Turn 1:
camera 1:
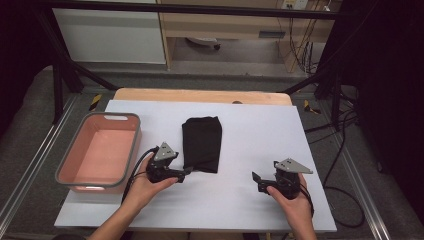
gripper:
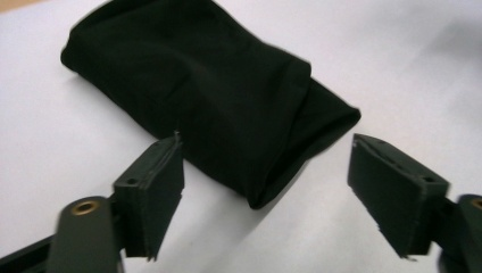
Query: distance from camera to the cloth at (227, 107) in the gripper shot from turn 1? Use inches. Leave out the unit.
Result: 5.9
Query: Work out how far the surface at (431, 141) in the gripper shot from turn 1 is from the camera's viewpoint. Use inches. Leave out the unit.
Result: 7.1
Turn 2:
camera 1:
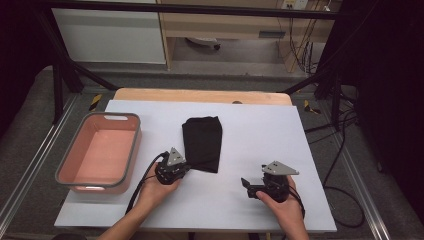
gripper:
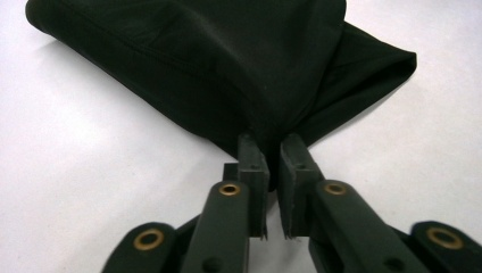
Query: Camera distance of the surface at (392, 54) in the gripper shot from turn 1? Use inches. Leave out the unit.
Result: 9.6
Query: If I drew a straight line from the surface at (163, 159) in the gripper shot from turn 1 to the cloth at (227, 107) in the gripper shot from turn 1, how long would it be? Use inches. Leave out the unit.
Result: 3.0
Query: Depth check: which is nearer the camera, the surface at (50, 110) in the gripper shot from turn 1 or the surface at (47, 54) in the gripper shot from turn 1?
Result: surface at (50, 110) in the gripper shot from turn 1
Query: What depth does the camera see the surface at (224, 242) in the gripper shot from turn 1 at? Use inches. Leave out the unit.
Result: 5.2
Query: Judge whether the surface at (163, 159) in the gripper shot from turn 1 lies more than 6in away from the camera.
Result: Nope.
